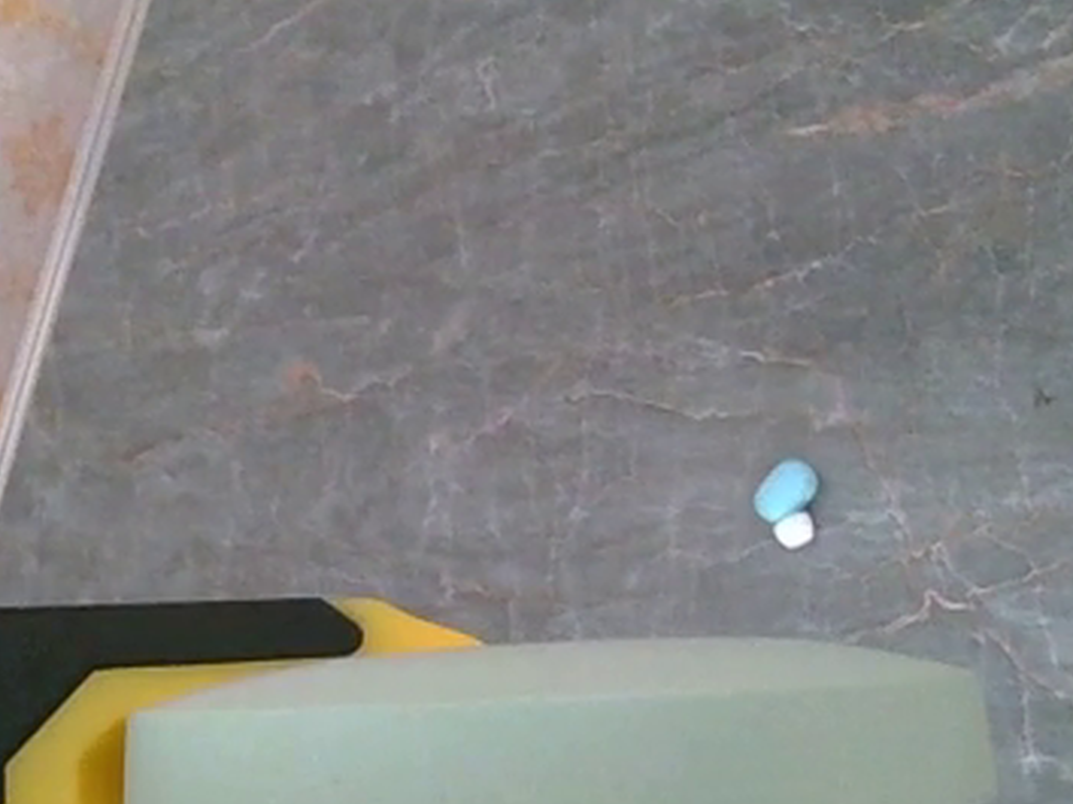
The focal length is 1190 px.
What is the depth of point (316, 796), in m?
0.073
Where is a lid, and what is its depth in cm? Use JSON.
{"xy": [577, 738], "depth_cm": 6.7}
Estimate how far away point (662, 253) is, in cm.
42.2
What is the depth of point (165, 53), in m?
0.587
